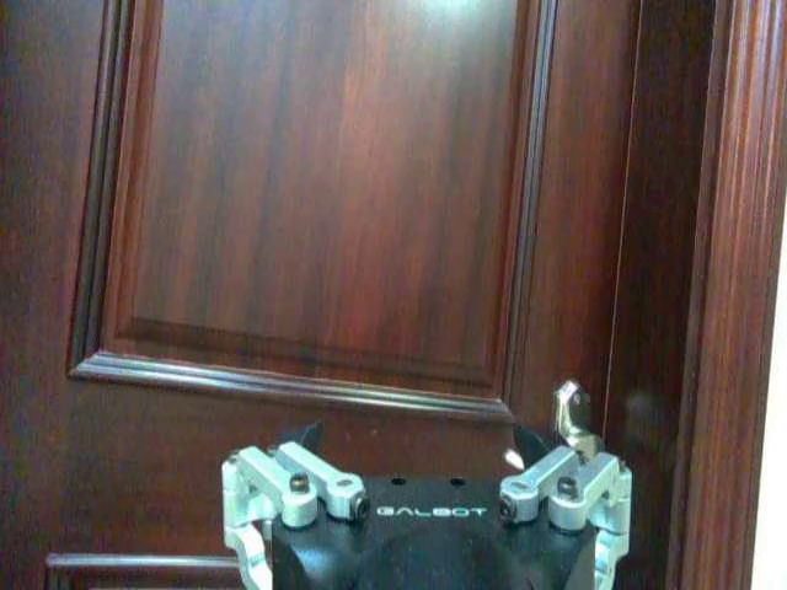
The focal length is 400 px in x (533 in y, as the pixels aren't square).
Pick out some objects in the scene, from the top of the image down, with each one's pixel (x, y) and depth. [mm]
wooden door frame: [740, 209], 382 mm
brown wooden door: [394, 226], 425 mm

